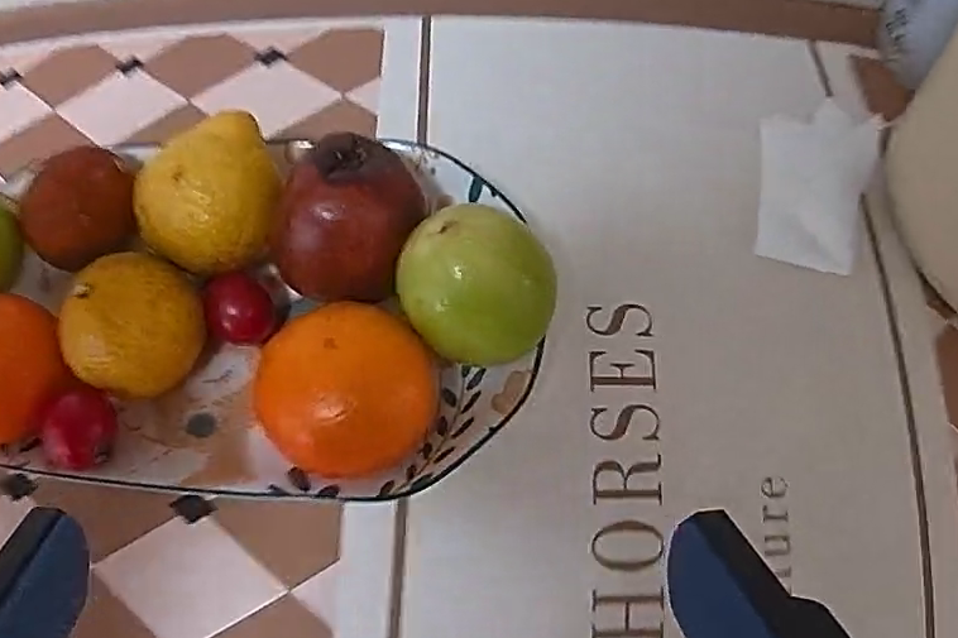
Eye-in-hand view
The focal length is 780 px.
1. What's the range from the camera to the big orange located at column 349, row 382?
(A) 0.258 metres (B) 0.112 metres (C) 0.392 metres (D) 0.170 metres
A
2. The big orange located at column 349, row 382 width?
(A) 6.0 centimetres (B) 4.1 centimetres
A
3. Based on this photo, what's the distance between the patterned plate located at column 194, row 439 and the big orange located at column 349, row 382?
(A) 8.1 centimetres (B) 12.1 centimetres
A
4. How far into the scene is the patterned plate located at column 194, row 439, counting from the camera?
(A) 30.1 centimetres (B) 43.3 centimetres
A
